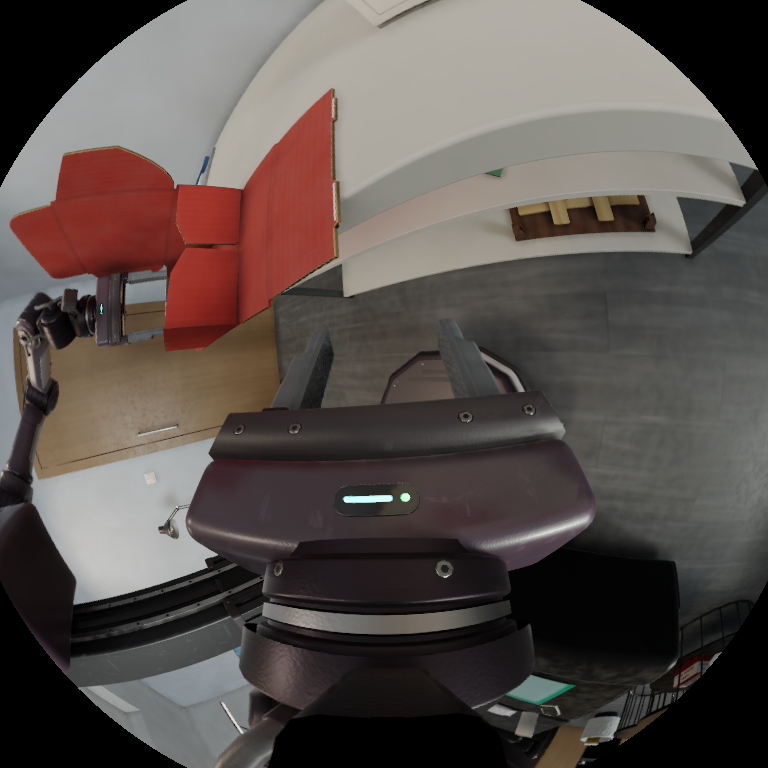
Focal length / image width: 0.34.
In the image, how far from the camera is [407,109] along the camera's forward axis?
0.070m

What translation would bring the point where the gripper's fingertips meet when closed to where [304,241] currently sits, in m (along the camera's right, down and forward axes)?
(-0.045, -0.051, -0.034)

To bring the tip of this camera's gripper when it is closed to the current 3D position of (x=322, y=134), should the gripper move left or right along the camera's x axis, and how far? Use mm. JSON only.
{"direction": "left", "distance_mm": 38}

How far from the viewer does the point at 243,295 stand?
0.205m

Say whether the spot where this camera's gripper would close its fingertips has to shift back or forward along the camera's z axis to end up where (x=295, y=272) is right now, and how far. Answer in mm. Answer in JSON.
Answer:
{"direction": "back", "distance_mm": 25}

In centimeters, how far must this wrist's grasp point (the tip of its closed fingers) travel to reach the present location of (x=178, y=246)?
37.3

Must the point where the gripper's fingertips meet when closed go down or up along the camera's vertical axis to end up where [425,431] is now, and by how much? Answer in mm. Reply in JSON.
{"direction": "down", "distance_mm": 42}

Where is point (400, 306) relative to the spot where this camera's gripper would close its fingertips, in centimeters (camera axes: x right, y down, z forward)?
(7.0, -30.2, 91.4)

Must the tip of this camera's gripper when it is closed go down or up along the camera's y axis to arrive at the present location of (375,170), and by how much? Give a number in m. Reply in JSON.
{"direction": "up", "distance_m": 0.067}

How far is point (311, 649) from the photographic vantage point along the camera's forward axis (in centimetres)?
2.4

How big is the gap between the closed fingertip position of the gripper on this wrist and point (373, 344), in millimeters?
1070

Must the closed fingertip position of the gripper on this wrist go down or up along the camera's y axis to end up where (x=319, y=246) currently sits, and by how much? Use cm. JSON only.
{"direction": "up", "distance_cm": 4.1}

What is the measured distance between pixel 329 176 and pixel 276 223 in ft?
0.209

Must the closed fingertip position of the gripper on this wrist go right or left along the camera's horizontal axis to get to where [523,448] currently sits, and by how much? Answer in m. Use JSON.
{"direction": "right", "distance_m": 0.036}

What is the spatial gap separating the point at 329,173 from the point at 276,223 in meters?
0.064

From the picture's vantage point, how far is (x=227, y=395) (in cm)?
165.3

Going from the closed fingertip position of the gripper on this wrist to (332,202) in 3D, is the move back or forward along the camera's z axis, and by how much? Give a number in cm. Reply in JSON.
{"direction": "back", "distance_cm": 5.4}

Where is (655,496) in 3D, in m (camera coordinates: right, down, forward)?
(0.899, 0.372, 0.459)

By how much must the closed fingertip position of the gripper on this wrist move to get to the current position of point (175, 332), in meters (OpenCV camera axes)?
(-0.205, -0.021, 0.033)

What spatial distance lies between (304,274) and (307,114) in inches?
5.55
